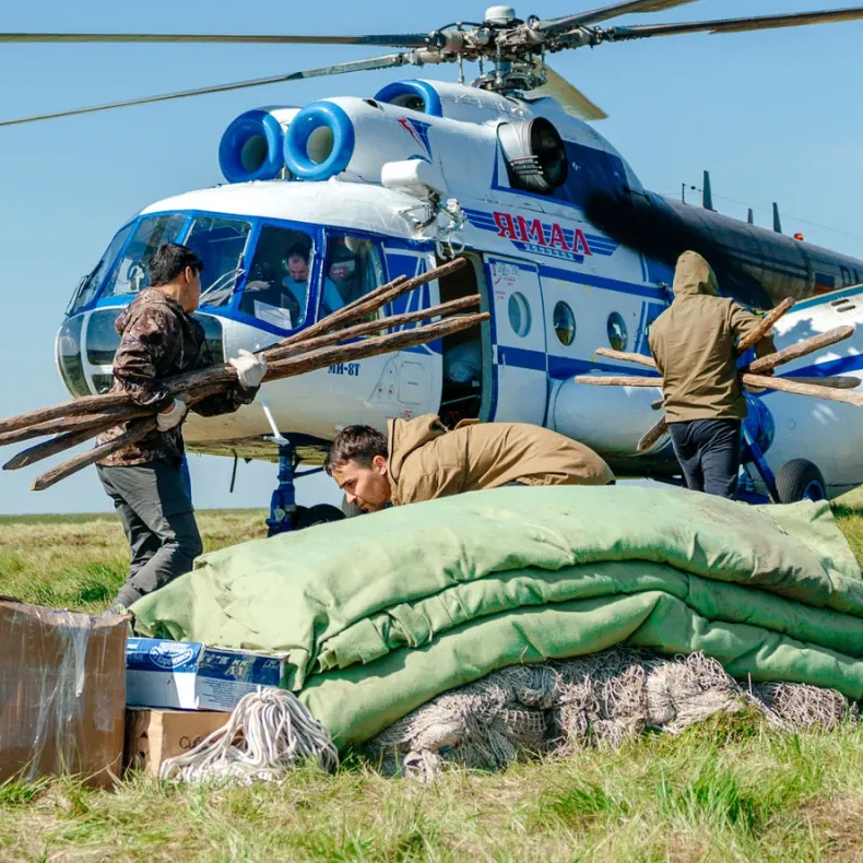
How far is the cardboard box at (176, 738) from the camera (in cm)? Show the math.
Edges: (125, 714), (229, 717)
True span ≈ 29.0 cm
Apparent span = √((229 − 125)² + (717 − 714)²) = 104 px
Focal length ≈ 1610 px
Distance = focal length × true span / apparent span = 1610 × 29.0 / 104 = 448.9 cm
